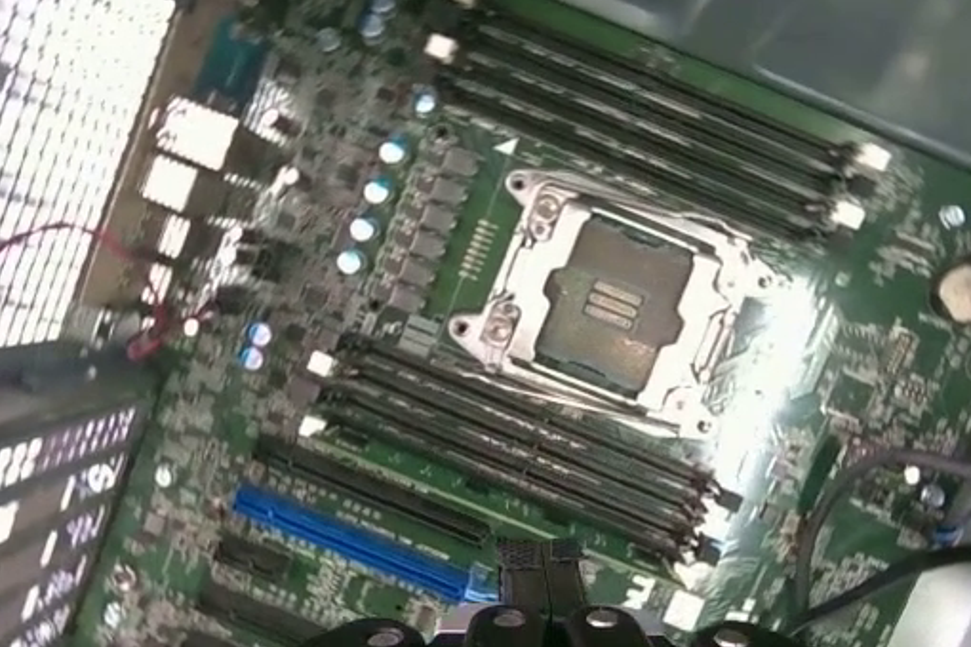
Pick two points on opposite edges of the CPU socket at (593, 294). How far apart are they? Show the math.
Real size: about 8.5 cm
Opposite edges: (503, 260), (725, 346)
Apparent size = sqrt((725 - 503)^2 + (346 - 260)^2) = 238 px
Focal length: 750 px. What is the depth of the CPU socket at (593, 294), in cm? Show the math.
Distance = focal length * real size / apparent size = 750 * 8.5 / 238 = 26.8 cm
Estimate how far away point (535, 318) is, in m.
0.27
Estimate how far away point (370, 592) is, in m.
0.28
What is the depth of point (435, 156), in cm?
26.9
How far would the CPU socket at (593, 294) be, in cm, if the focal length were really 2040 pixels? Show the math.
Distance = focal length * real size / apparent size = 2040 * 8.5 / 238 = 72.9 cm
